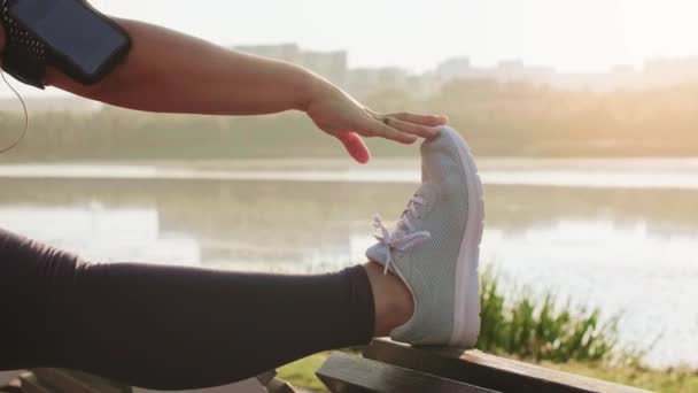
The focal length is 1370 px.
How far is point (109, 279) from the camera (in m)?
1.455
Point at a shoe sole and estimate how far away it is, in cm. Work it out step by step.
Pixel: (470, 259)
Opposite edges: (465, 141), (465, 348)
Apparent size = 348 - 141 = 207 px
Actual size: about 24.5 cm
Distance from the camera = focal length * actual size / apparent size = 1370 * 24.5 / 207 = 162.1 cm
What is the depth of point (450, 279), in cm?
160.5
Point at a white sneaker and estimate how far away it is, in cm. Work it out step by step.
Pixel: (440, 246)
Opposite edges: (435, 343), (444, 126)
Apparent size = sqrt((444 - 435)^2 + (343 - 126)^2) = 217 px
Actual size: about 25.5 cm
Distance from the camera = focal length * actual size / apparent size = 1370 * 25.5 / 217 = 161.0 cm
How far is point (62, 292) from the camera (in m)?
1.448
